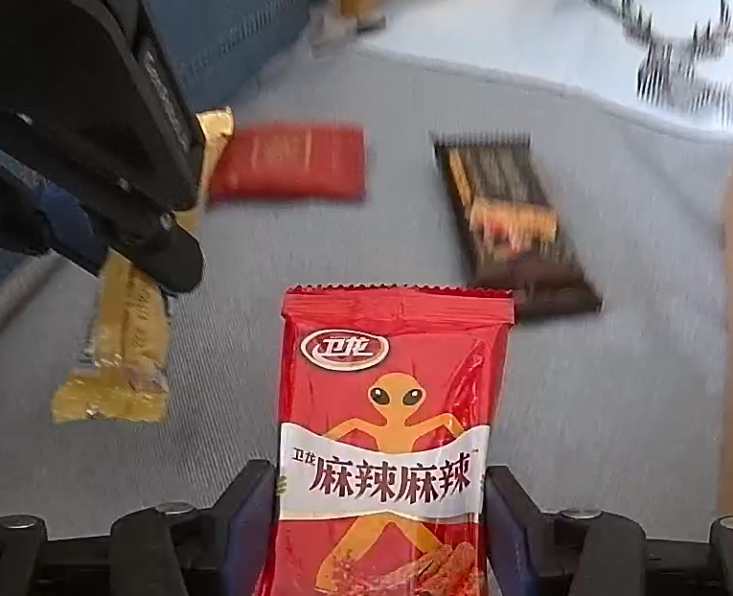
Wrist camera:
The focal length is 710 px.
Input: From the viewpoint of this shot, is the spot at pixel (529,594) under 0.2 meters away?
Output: Yes.
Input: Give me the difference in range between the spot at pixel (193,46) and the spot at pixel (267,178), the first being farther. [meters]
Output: That's about 0.063 meters.
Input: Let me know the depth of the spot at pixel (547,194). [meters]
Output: Depth: 0.308 meters.
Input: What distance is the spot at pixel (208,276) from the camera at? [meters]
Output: Somewhere near 0.295 meters.
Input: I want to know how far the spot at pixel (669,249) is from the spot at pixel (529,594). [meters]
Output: About 0.251 meters apart.
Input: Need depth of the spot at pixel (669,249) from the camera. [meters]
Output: Its depth is about 0.303 meters.
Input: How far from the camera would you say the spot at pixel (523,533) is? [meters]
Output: Roughly 0.098 meters from the viewpoint.
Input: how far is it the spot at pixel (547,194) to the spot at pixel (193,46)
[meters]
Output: The distance is about 0.222 meters.
